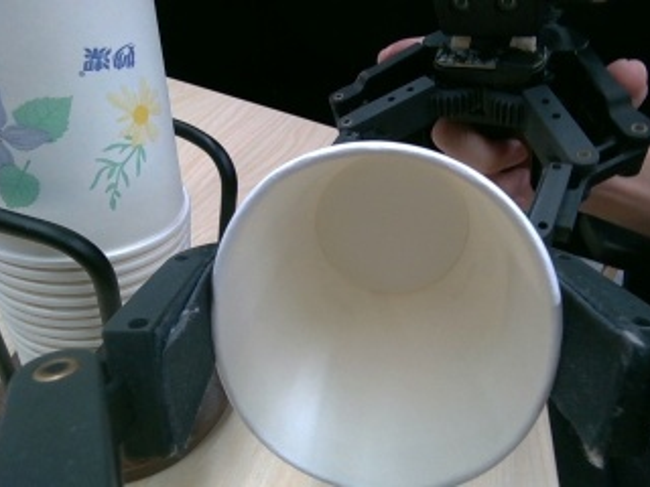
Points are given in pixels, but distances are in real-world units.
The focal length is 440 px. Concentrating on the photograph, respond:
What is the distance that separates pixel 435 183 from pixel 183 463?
17.2cm

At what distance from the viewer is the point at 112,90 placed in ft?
0.389

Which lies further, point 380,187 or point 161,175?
point 161,175

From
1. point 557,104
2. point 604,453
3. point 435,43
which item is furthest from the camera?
point 435,43

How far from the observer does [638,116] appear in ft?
0.521

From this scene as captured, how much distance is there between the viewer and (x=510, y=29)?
0.186m

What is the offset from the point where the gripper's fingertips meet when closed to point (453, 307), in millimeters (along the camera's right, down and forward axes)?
(25, 10, 4)

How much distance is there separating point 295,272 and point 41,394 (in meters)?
0.067

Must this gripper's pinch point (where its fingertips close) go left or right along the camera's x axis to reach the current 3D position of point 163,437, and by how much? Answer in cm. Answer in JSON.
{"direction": "left", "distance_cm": 3.5}

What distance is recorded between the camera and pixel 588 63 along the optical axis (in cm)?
17.8

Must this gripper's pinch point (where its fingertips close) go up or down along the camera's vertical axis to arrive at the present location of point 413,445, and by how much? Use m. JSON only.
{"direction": "down", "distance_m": 0.033}

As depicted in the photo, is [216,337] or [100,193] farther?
[100,193]

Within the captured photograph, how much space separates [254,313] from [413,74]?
0.543ft

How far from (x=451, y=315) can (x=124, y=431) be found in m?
0.081

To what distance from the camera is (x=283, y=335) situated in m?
0.102

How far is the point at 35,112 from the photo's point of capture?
11.2 cm

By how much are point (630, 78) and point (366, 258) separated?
13.6 cm

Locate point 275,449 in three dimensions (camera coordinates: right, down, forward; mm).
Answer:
(-10, 40, 85)

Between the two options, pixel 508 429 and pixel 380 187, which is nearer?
pixel 508 429

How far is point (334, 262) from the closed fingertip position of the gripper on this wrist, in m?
0.029

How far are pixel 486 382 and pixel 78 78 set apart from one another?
121 millimetres

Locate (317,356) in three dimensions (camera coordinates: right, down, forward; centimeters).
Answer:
(-0.2, 2.7, 10.7)

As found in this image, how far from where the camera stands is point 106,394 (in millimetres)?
62

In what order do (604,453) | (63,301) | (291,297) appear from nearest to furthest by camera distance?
1. (604,453)
2. (291,297)
3. (63,301)

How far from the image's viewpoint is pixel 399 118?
8.01 inches

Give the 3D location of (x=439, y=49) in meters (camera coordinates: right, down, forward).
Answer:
(0.054, -0.091, 0.205)

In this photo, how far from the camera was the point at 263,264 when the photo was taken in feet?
0.321
